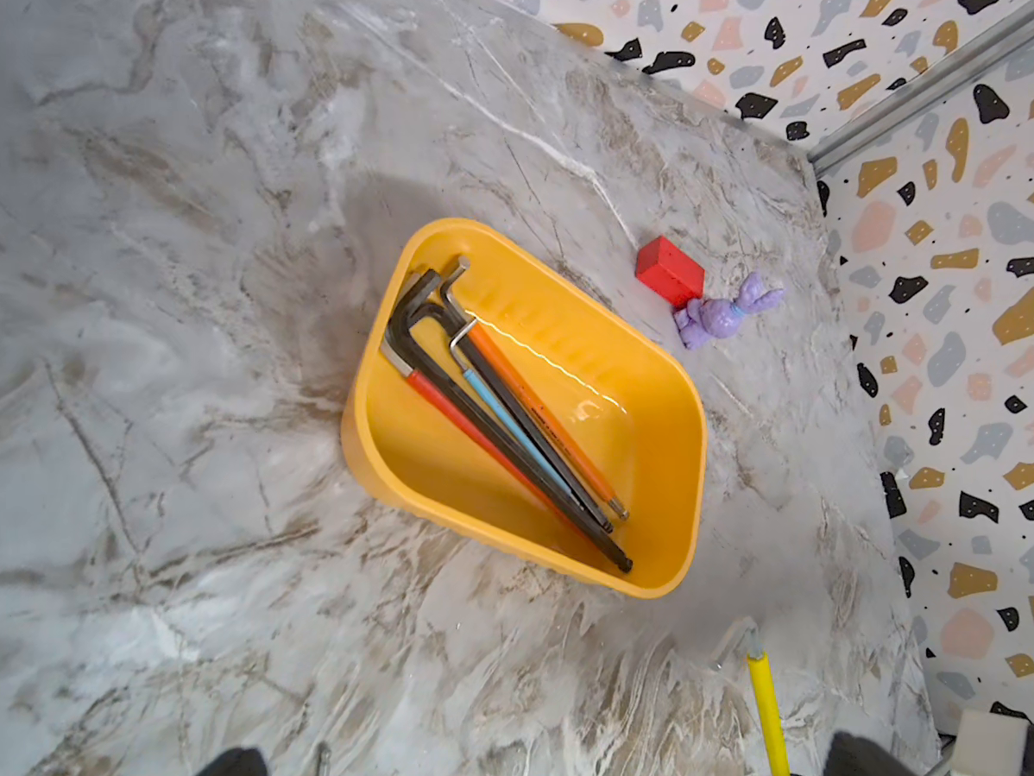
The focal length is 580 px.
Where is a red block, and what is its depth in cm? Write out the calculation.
Location: (671, 273)
Opposite edges: (641, 249), (700, 297)
Apparent span = √((700 - 641)² + (297 - 249)²) = 76 px
True span ≈ 6.5 cm
Depth = focal length · true span / apparent span = 580 · 6.5 / 76 = 49.6 cm
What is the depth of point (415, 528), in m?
0.35
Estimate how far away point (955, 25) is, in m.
0.62
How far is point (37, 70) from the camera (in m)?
0.28
